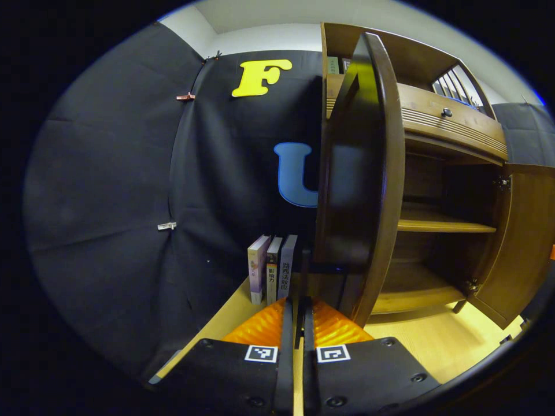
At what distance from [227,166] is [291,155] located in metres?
0.30

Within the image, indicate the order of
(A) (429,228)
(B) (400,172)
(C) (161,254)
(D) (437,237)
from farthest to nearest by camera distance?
(C) (161,254)
(D) (437,237)
(A) (429,228)
(B) (400,172)

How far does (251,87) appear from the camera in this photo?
74.7 cm

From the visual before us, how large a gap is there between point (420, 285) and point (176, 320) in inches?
47.29

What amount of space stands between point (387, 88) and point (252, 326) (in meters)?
0.16

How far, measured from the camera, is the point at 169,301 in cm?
74.2

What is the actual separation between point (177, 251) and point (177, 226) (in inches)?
5.68

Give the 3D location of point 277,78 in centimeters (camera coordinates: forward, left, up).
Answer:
(73.0, 2.2, 75.0)

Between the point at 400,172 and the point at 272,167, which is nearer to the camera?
the point at 400,172

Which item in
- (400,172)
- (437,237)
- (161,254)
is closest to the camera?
(400,172)

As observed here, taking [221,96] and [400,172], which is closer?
[400,172]

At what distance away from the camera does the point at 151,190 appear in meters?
0.67

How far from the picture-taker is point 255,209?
2.769 ft

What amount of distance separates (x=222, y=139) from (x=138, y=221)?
0.56 m

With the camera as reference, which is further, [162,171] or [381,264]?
[162,171]

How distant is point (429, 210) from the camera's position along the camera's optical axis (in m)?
0.55

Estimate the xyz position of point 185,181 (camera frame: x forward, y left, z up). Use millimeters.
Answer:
(817, 449, 145)

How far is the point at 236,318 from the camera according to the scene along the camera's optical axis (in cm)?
47.5

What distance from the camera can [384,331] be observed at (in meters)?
0.36

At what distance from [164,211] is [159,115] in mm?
510

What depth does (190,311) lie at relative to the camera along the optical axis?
0.85 meters

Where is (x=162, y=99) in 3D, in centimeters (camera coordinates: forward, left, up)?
(59.3, 55.5, 56.9)

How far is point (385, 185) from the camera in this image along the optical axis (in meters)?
0.07
